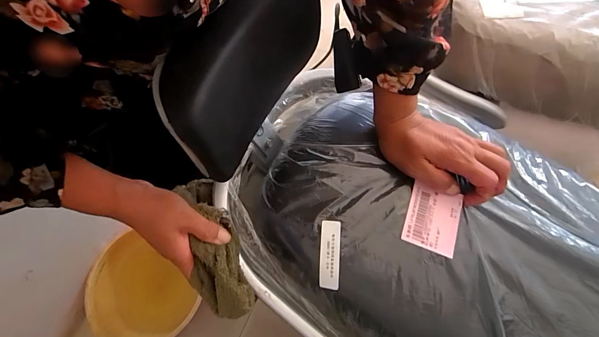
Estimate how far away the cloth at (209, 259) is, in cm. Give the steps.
Endpoints: (189, 182), (233, 319)
Physical size ≈ 16.9 cm
Size in pixels = √((233 - 189)² + (319 - 182)²) = 144 px
Focal length ≈ 310 px
Depth = focal length · physical size / size in pixels = 310 · 16.9 / 144 = 36.4 cm
